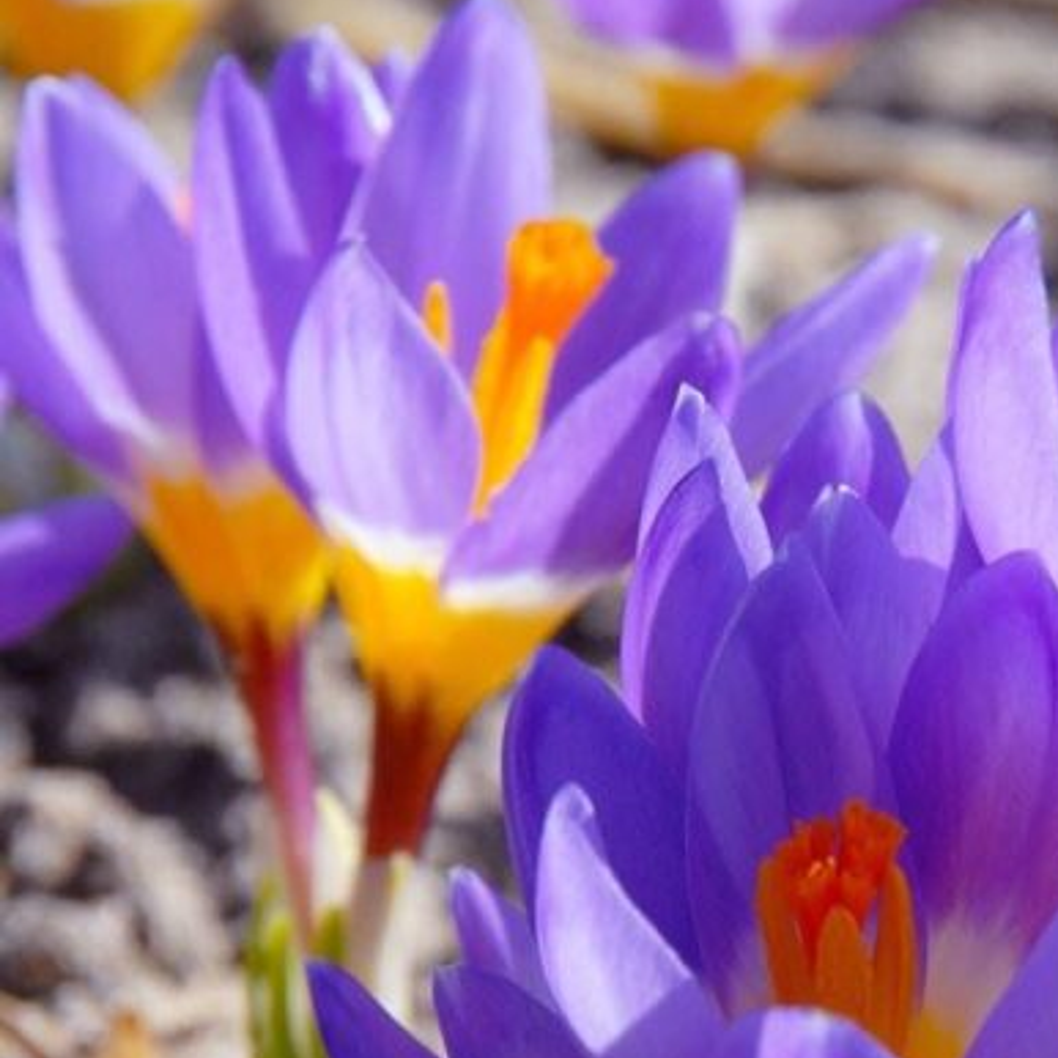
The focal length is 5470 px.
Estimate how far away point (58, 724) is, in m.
0.580
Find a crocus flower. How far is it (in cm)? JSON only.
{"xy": [834, 875], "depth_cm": 31.9}
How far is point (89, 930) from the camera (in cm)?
52.5
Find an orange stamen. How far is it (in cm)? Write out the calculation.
Position in the image: (530, 338)
Edge pixels: (481, 508), (568, 220)
Apparent size = √((568 − 481)² + (508 − 220)²) = 301 px
Real size ≈ 2.2 cm
Depth = focal length × real size ÷ apparent size = 5470 × 2.2 ÷ 301 = 40.0 cm
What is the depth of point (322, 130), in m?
0.414
